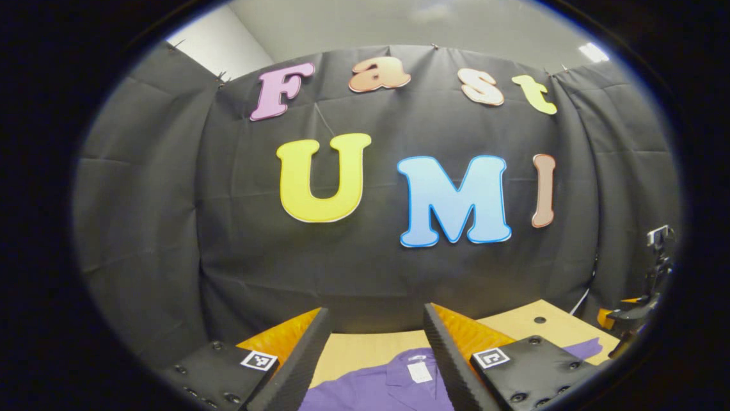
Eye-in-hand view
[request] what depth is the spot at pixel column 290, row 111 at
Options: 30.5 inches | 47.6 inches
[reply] 30.5 inches
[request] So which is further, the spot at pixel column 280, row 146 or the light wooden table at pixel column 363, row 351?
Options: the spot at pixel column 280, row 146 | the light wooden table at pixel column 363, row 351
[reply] the spot at pixel column 280, row 146
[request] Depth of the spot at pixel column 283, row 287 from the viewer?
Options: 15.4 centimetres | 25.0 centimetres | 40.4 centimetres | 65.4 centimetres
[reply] 65.4 centimetres
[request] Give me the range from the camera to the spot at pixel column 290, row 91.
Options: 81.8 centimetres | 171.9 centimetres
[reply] 81.8 centimetres
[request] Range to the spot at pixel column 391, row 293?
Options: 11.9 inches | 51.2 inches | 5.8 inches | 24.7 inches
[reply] 24.7 inches
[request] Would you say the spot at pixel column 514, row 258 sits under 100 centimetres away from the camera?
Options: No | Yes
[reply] Yes
